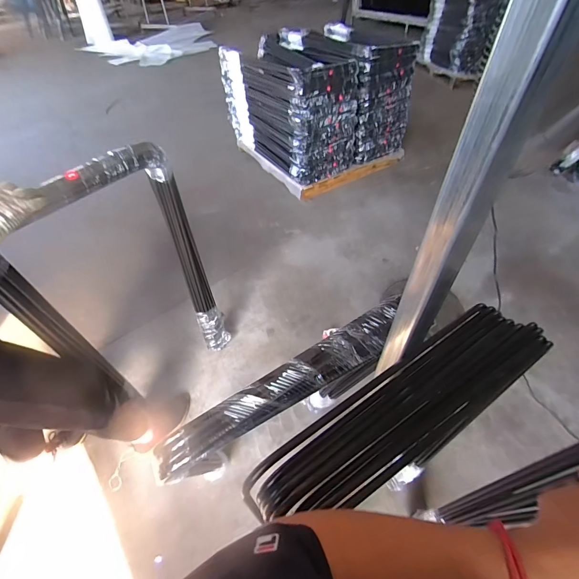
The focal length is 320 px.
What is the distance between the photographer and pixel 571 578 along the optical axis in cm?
21.3

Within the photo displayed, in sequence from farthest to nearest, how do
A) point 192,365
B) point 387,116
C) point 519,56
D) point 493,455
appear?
1. point 387,116
2. point 192,365
3. point 493,455
4. point 519,56

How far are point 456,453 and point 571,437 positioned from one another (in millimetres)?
437

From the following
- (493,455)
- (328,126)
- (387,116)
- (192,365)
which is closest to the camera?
(493,455)

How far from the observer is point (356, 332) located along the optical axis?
1.600 feet

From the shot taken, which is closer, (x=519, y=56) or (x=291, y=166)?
(x=519, y=56)

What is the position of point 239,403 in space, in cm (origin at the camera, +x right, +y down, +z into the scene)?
(-6.5, 14.7, 41.7)

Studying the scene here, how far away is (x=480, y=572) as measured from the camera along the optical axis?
0.733ft

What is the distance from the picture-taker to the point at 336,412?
399 mm

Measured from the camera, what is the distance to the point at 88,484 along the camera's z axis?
1238 mm

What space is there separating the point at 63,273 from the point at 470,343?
5.918 ft

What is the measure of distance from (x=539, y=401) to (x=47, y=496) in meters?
1.93

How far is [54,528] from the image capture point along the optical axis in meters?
1.15

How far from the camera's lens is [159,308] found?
1579 mm

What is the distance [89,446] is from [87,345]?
0.59 metres

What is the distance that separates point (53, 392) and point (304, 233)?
5.317ft

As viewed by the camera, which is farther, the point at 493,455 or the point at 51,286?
the point at 51,286

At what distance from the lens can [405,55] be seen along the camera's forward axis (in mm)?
2034

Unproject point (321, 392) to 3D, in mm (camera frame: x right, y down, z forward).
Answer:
(111, 361, 1137)

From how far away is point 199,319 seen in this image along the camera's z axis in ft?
4.42

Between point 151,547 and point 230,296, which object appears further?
point 230,296

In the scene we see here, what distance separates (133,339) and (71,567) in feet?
2.76

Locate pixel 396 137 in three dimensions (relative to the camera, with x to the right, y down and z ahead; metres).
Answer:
(0.838, -1.193, 2.537)
